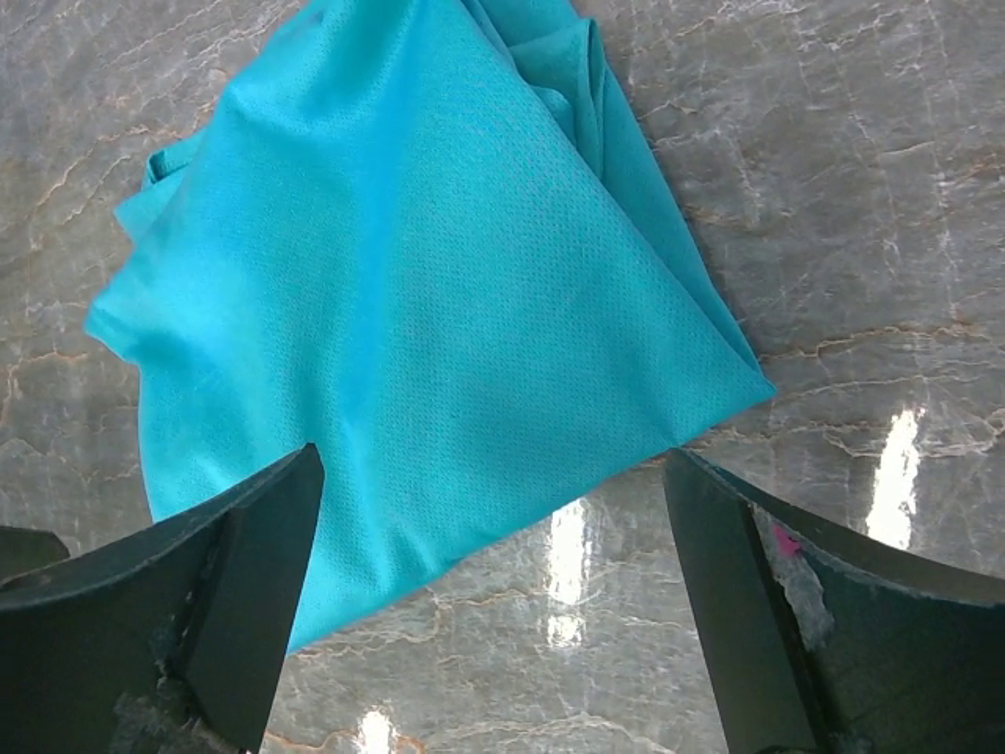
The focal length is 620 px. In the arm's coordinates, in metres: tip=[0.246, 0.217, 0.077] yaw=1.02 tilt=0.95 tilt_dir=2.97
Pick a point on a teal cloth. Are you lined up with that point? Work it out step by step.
Teal cloth: pixel (416, 259)
Spot straight below the gripper: (548, 448)
Offset right in the image ~ -0.035 m
Offset up in the image ~ 0.056 m
Image right, in the arm's axes = (cos(yaw), sin(yaw)) = (cos(1.02), sin(1.02)) = (0.523, 0.852)
Image up, in the arm's axes = (-sin(yaw), cos(yaw)) = (-0.852, 0.523)
Move = offset right * image right + offset up * image up = -0.035 * (0.523, 0.852) + 0.056 * (-0.852, 0.523) = (-0.066, -0.001) m
Goal = tip + move = (0.246, 0.217) + (-0.066, -0.001) = (0.180, 0.216) m
Distance to move = sqrt((-0.066)**2 + (-0.001)**2) = 0.066 m
Lined up (within 0.02 m)? 0.066 >= 0.02, so no
